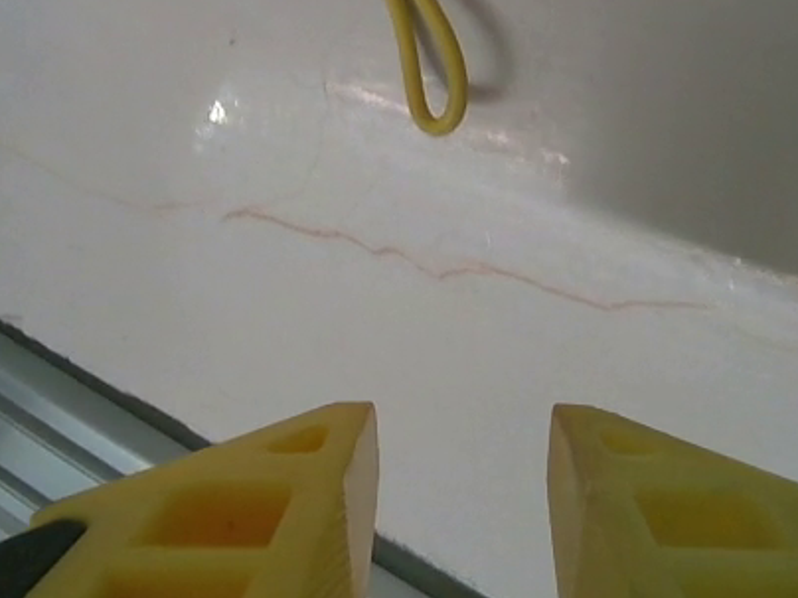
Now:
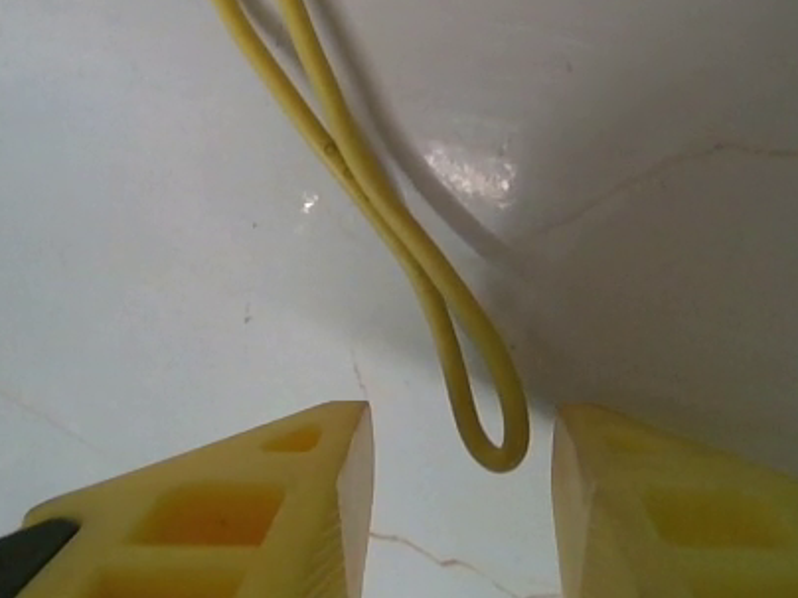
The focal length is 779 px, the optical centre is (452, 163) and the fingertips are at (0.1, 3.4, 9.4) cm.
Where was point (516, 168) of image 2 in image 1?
out of view
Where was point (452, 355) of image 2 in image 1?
[410, 46]
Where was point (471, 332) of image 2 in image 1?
[431, 25]
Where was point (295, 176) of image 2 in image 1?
out of view
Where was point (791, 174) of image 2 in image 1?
out of view
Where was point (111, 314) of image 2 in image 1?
[99, 45]
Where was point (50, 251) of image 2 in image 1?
out of view
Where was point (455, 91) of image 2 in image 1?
out of view
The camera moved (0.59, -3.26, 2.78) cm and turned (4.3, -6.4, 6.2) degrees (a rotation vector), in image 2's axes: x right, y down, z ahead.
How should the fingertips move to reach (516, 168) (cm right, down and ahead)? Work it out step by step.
Match in image 1: out of view, so can't triangulate
Depth ≈ 9.1 cm
Right of the camera = (x - centre x) × depth / focal length = (516 - 452) × 9.1 / 779 = 0.7 cm
Down from the camera = (y - centre y) × depth / focal length = (168 - 163) × 9.1 / 779 = 0.1 cm
From the fingertips = (right, down, depth) - fingertips = (0.7, 0.1, 9.1) - (0.1, 3.4, 9.4) = (0.6, -3.3, -0.3) cm
Between the fingers? no
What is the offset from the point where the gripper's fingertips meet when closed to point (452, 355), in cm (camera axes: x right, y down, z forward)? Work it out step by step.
Match in image 1: (410, 46)
Lens distortion: small
Corrected for the turn = (410, 46) rotated by (-4.3, 6.4, -6.2) degrees = (488, 106)
Shift in y = 106 - 355 = -249 px
Pixels from centre = 106 - 163 = -57 px
Depth = (focal length × move down - pixels from centre × move ahead) / shift = (779 × (-3.26) - (-57) × 2.78) / (-249) = (-2539.54 - (-158.46)) / (-249) = -2381.08 / (-249) = 9.6 cm
Right of the camera = (x - centre x) × depth / focal length = (452 - 452) × 9.6 / 779 = 0.0 cm
Down from the camera = (y - centre y) × depth / focal length = (355 - 163) × 9.6 / 779 = 2.4 cm
From the fingertips = (right, down, depth) - fingertips = (0.0, 2.4, 9.6) - (0.1, 3.4, 9.4) = (-0.1, -1.0, 0.2) cm
Between the fingers? maybe
